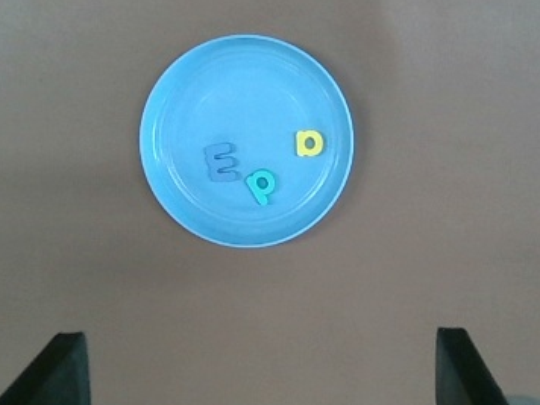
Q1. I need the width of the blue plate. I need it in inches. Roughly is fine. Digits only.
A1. 8

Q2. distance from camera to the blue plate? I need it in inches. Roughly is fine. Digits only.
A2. 22

